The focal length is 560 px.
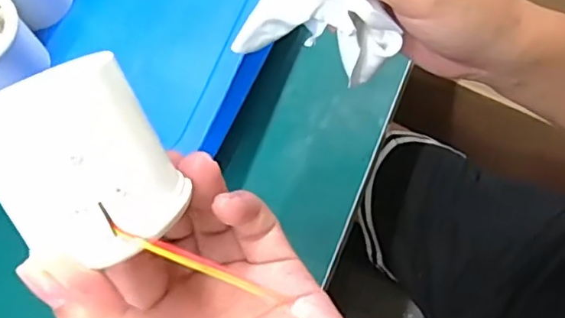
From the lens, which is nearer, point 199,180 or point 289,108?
point 199,180

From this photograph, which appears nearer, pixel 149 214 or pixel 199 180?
pixel 149 214

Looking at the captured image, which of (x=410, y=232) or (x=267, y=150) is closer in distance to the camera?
(x=267, y=150)

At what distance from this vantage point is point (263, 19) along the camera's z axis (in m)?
0.288

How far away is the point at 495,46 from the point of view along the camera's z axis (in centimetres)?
27.8

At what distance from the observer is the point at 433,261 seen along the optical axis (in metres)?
0.603

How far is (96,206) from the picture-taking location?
174 millimetres

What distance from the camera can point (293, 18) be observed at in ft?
0.928

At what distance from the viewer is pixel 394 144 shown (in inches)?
25.40

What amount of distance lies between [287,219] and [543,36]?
0.206m

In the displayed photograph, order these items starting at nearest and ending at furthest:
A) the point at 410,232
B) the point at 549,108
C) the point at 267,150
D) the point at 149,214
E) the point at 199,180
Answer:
the point at 149,214, the point at 199,180, the point at 549,108, the point at 267,150, the point at 410,232

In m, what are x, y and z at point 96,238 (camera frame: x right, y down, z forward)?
(-0.056, 0.024, 0.174)

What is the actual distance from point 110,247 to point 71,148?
0.032 m

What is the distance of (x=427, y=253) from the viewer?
60.6cm

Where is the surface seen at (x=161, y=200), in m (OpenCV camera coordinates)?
(-0.039, 0.014, 0.185)

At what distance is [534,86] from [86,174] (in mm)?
249

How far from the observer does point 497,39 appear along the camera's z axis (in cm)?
27.4

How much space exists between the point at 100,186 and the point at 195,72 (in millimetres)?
222

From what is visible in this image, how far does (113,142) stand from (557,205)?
0.530m

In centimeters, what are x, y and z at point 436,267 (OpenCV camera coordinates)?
(16.8, 11.7, 60.0)

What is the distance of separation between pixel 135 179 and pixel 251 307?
8.0 centimetres

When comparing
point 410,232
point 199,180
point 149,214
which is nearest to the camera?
point 149,214

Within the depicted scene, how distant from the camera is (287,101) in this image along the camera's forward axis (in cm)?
43.3
